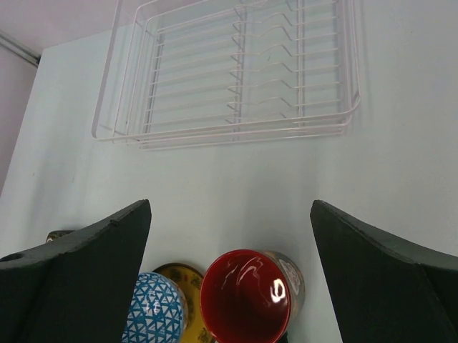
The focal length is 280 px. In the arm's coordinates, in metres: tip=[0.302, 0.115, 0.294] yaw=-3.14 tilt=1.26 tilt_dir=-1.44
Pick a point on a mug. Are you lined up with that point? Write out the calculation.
Mug: pixel (253, 289)
Spot straight below the gripper: (308, 246)
Gap right in the image: about -0.078 m
Gap up in the image: about -0.057 m
Image right, in the arm's axes = (cos(yaw), sin(yaw)) = (cos(-3.14), sin(-3.14)) = (-1.000, -0.002)
Image up, in the arm's axes = (-sin(yaw), cos(yaw)) = (0.002, -1.000)
Move = gap right * image right + gap up * image up = -0.078 * (-1.000, -0.002) + (-0.057) * (0.002, -1.000) = (0.078, 0.057) m
Target = tip + move = (0.302, 0.115) + (0.078, 0.057) = (0.380, 0.172) m
Distance to move = sqrt(0.078^2 + 0.057^2) = 0.097 m
Lined up (within 0.02 m)? 0.097 >= 0.02, so no
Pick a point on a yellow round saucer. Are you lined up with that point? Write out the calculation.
Yellow round saucer: pixel (188, 279)
Spot straight below the gripper: (308, 246)
Gap right in the image: about -0.187 m
Gap up in the image: about -0.044 m
Image right, in the arm's axes = (cos(yaw), sin(yaw)) = (cos(-3.14), sin(-3.14)) = (-1.000, -0.002)
Image up, in the arm's axes = (-sin(yaw), cos(yaw)) = (0.002, -1.000)
Move = gap right * image right + gap up * image up = -0.187 * (-1.000, -0.002) + (-0.044) * (0.002, -1.000) = (0.187, 0.044) m
Target = tip + move = (0.302, 0.115) + (0.187, 0.044) = (0.489, 0.159) m
Distance to move = sqrt(0.187^2 + 0.044^2) = 0.192 m
Lined up (within 0.02 m)? 0.192 >= 0.02, so no
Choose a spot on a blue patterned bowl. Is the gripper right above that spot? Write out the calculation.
Blue patterned bowl: pixel (158, 311)
Spot straight below the gripper: (308, 246)
Gap right in the image: about -0.189 m
Gap up in the image: about -0.082 m
Image right, in the arm's axes = (cos(yaw), sin(yaw)) = (cos(-3.14), sin(-3.14)) = (-1.000, -0.002)
Image up, in the arm's axes = (-sin(yaw), cos(yaw)) = (0.002, -1.000)
Move = gap right * image right + gap up * image up = -0.189 * (-1.000, -0.002) + (-0.082) * (0.002, -1.000) = (0.189, 0.082) m
Target = tip + move = (0.302, 0.115) + (0.189, 0.082) = (0.491, 0.197) m
Distance to move = sqrt(0.189^2 + 0.082^2) = 0.206 m
Lined up (within 0.02 m)? 0.206 >= 0.02, so no
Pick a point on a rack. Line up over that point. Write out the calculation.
Rack: pixel (204, 71)
Spot straight below the gripper: (308, 246)
Gap right in the image: about -0.162 m
Gap up in the image: about 0.332 m
Image right, in the arm's axes = (cos(yaw), sin(yaw)) = (cos(-3.14), sin(-3.14)) = (-1.000, -0.002)
Image up, in the arm's axes = (-sin(yaw), cos(yaw)) = (0.002, -1.000)
Move = gap right * image right + gap up * image up = -0.162 * (-1.000, -0.002) + 0.332 * (0.002, -1.000) = (0.163, -0.332) m
Target = tip + move = (0.302, 0.115) + (0.163, -0.332) = (0.465, -0.217) m
Distance to move = sqrt(0.163^2 + (-0.332)^2) = 0.370 m
Lined up before moving (within 0.02 m)? 0.370 >= 0.02, so no
